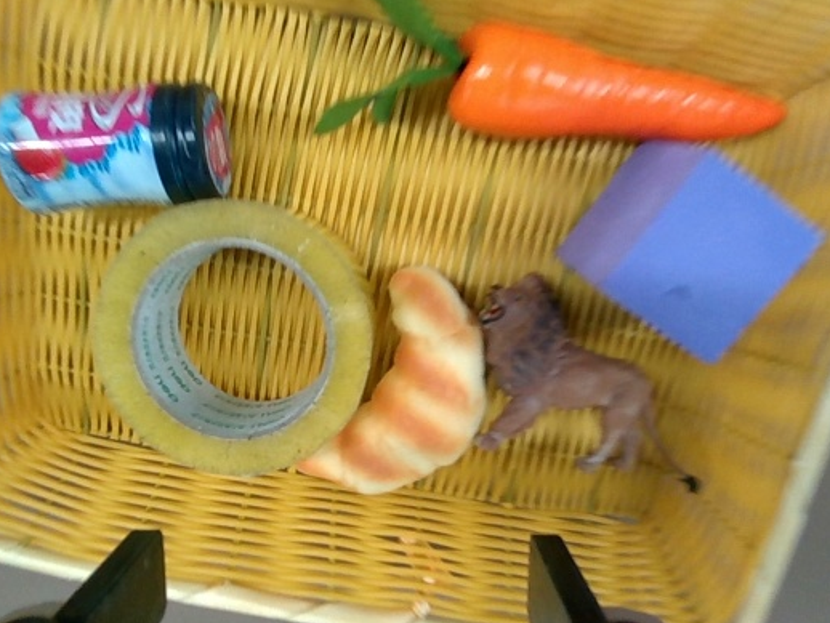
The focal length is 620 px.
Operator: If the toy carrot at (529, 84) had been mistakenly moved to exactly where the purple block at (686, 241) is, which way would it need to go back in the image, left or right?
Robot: Left
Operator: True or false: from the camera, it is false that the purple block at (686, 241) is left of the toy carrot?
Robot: True
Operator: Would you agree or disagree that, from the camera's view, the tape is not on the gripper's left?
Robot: Disagree
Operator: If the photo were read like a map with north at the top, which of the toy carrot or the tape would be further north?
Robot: The toy carrot
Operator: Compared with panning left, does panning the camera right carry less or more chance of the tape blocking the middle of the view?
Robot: Less
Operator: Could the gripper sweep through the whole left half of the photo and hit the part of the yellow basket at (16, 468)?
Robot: Yes
